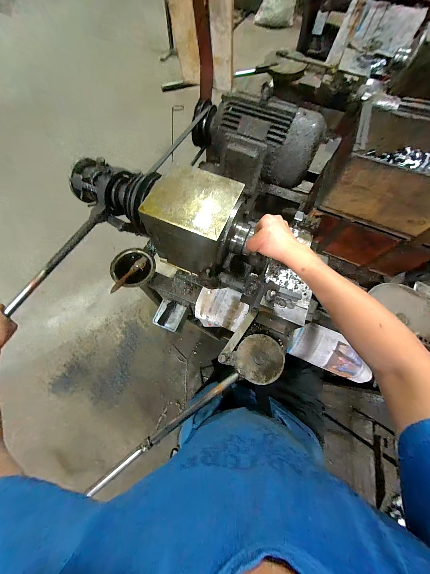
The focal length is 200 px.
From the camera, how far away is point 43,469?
1024 mm

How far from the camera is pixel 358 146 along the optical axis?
0.41m

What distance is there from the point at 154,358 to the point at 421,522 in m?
1.25

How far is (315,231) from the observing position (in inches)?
24.80

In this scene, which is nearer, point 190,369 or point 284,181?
point 284,181

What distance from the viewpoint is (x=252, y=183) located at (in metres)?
0.57

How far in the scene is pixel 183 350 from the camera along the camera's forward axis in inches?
49.79

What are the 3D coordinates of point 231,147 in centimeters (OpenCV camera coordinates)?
(4.5, -37.5, 52.5)

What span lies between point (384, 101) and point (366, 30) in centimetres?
199.0

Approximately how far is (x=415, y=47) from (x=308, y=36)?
172.9 cm

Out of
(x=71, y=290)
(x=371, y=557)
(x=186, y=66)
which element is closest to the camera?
(x=371, y=557)

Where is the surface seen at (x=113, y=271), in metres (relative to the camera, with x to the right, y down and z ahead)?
(-0.312, -0.048, 0.602)

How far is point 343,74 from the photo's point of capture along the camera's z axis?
2.529 feet

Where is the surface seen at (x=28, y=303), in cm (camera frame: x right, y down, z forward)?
(-117.6, 10.1, 123.1)

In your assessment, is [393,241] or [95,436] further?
[95,436]

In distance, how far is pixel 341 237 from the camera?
618 millimetres

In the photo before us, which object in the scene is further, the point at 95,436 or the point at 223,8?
the point at 95,436

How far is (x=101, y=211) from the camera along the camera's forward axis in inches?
18.53

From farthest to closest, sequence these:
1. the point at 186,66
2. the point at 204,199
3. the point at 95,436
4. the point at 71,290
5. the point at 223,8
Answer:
the point at 71,290, the point at 95,436, the point at 186,66, the point at 223,8, the point at 204,199

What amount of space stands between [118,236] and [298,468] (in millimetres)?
1672

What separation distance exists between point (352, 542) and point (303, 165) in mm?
695

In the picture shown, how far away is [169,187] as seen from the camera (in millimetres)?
408

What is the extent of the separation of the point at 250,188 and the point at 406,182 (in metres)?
0.35
